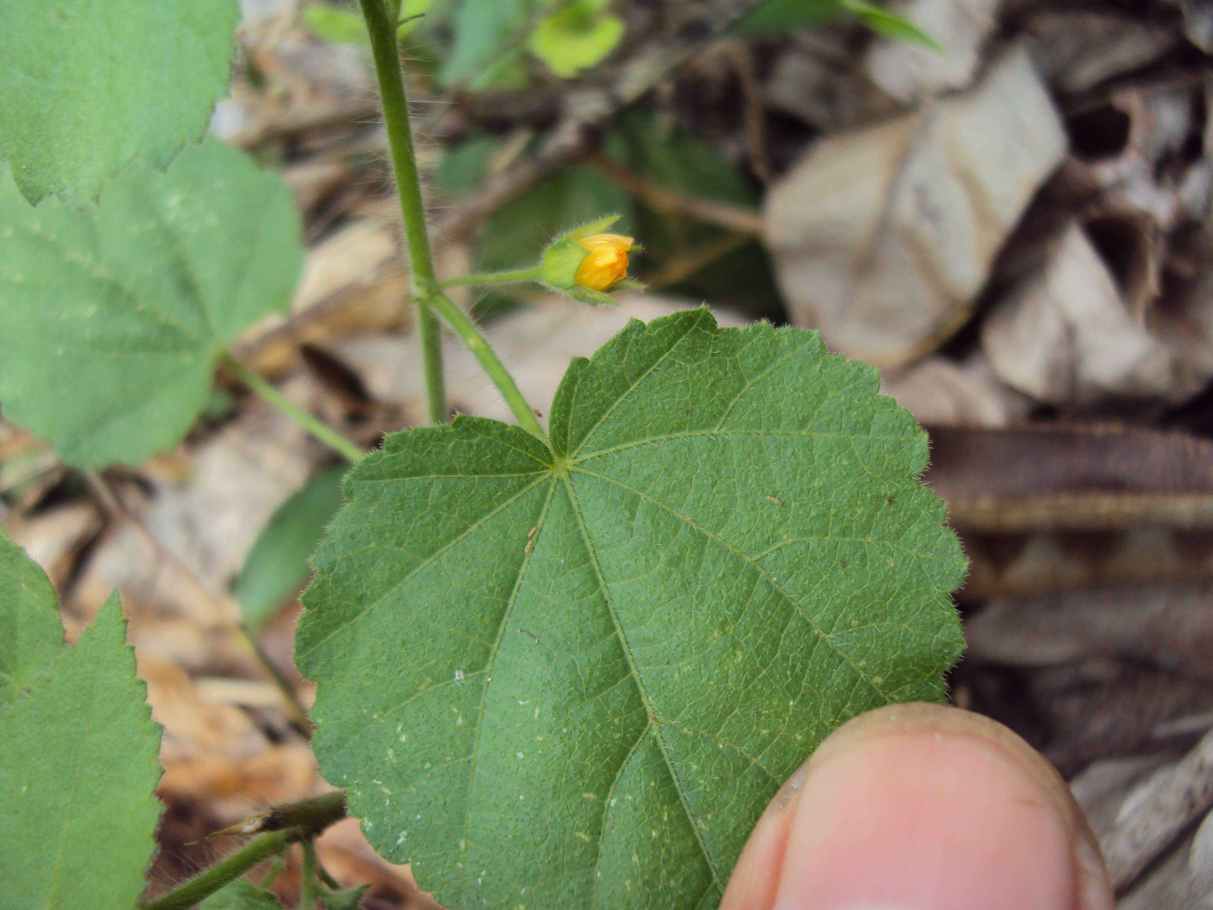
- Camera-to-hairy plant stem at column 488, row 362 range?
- The camera is 75 millimetres from the hairy plant stem at column 488, row 362.
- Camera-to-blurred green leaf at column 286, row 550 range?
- The camera is 110 millimetres from the blurred green leaf at column 286, row 550.
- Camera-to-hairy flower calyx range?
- The camera is 72 millimetres from the hairy flower calyx.
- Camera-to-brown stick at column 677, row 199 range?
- The camera is 123 millimetres from the brown stick at column 677, row 199.
